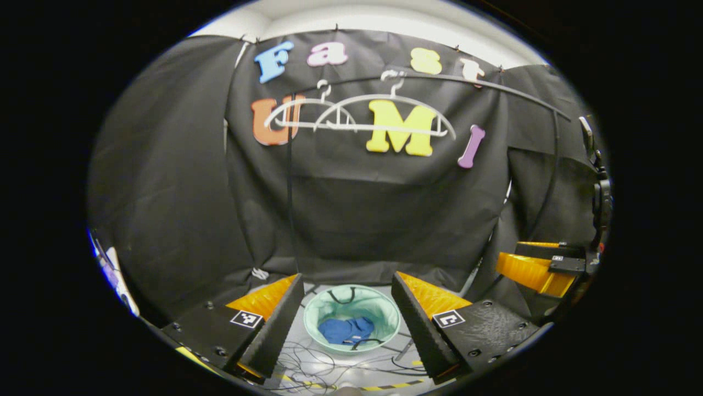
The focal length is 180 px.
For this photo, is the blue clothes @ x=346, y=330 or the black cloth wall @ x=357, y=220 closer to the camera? blue clothes
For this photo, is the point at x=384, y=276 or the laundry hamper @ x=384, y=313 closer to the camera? laundry hamper @ x=384, y=313
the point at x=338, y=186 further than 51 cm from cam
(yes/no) yes
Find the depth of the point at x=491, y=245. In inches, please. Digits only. 35.8
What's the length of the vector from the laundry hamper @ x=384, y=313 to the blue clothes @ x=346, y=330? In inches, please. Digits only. 9.5
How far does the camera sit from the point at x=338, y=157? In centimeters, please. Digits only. 80.4
